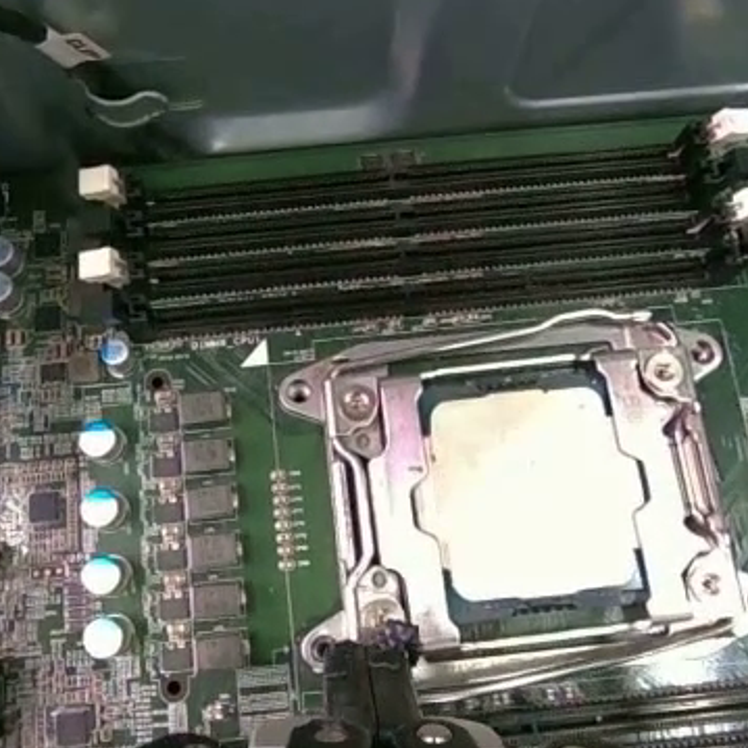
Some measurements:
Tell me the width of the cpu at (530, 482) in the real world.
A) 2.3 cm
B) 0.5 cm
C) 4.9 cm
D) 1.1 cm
C
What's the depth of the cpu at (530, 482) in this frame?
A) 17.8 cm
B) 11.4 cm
A
